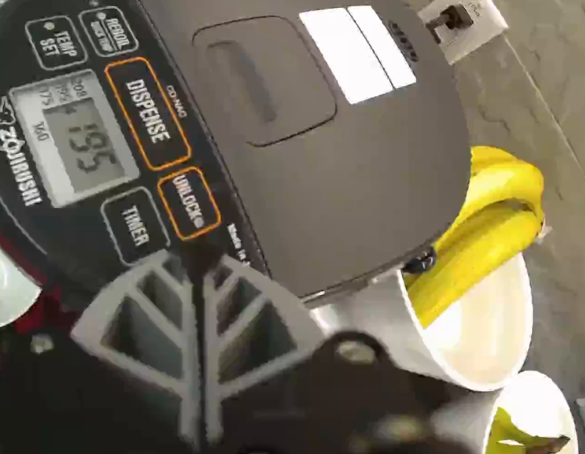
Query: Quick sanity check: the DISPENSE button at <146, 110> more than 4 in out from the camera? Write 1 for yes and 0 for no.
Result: 1
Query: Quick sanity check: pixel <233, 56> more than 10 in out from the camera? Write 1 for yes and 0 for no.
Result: 0
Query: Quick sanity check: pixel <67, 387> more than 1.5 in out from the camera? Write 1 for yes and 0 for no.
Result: 1
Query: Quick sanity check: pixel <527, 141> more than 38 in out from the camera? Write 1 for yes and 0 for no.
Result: 0
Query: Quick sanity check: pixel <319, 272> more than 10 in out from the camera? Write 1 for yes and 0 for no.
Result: 0
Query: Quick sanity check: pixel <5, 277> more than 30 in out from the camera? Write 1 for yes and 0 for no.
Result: 0
